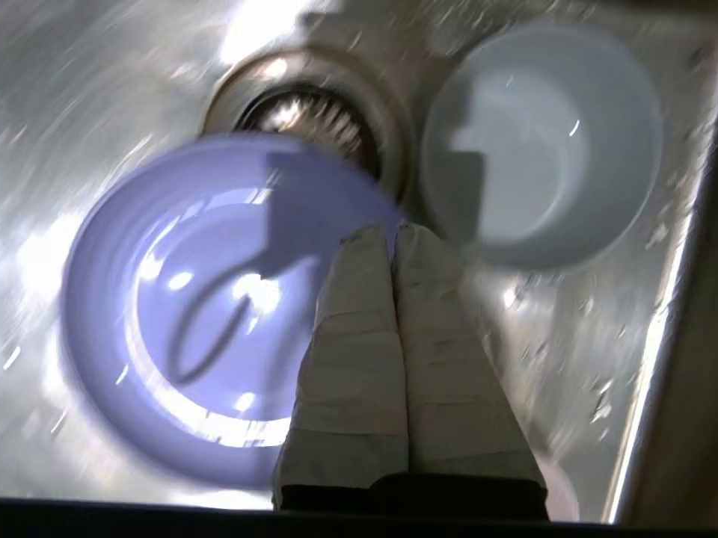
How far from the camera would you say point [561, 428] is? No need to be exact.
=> About 30 cm.
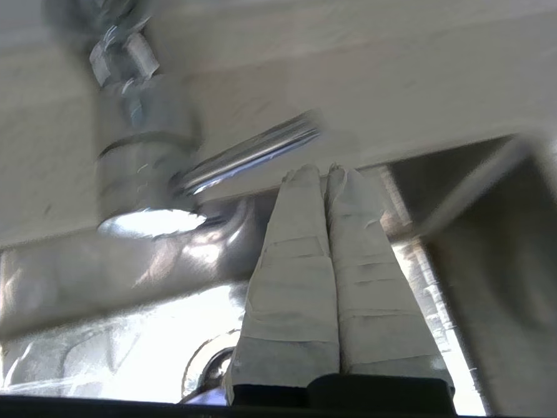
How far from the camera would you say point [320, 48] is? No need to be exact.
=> About 29 cm.
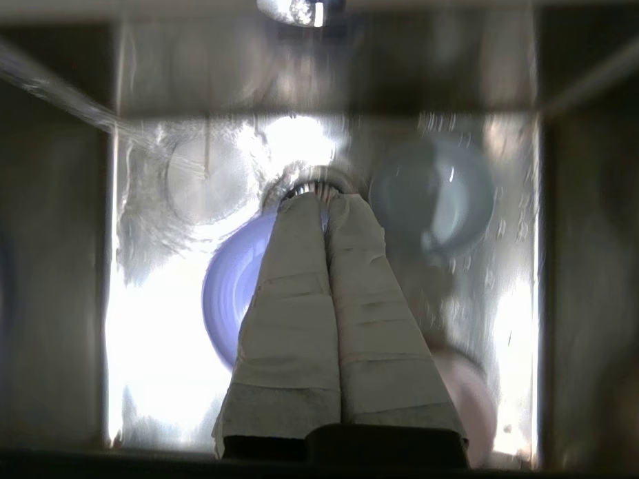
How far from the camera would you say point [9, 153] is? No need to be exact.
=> About 34 cm.
